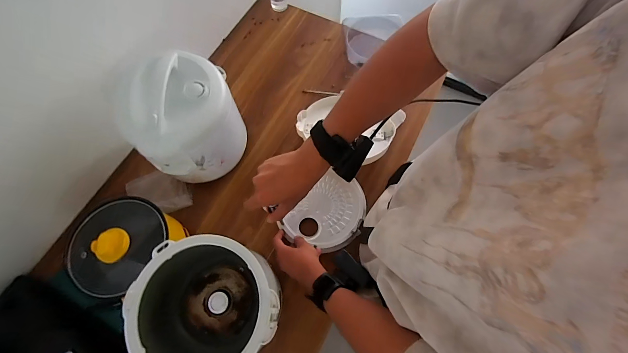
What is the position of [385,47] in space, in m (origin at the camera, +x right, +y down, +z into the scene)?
(0.079, -0.144, 0.319)

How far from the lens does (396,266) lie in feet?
0.94

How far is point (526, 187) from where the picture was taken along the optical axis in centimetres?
22.2

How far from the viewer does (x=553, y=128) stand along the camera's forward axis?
0.655ft

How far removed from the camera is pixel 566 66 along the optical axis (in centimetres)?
20.0

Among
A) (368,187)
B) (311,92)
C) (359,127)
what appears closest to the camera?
(359,127)

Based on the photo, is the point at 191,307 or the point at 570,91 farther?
the point at 191,307

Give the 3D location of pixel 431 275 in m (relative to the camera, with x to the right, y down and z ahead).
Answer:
(0.103, 0.086, 0.251)

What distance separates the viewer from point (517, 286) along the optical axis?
18.3 centimetres

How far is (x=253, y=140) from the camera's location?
28.85 inches

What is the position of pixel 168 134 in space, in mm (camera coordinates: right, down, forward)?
(-240, -69, 473)

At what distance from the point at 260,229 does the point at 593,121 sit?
56.8 cm

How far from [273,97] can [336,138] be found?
17.56 inches

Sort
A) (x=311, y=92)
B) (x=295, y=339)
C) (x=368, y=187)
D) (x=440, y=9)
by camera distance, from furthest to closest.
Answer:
1. (x=311, y=92)
2. (x=368, y=187)
3. (x=295, y=339)
4. (x=440, y=9)

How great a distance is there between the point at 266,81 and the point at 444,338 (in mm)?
697

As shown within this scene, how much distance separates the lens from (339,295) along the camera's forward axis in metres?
0.42

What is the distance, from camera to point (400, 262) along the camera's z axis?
0.914 ft

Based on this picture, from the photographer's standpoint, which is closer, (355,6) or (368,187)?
(368,187)

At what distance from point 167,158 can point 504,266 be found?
1.621 feet

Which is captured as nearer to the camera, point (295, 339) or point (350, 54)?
point (295, 339)

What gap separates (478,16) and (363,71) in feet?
0.39

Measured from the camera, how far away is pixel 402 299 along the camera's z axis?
1.009 ft

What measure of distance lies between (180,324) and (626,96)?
1.981ft
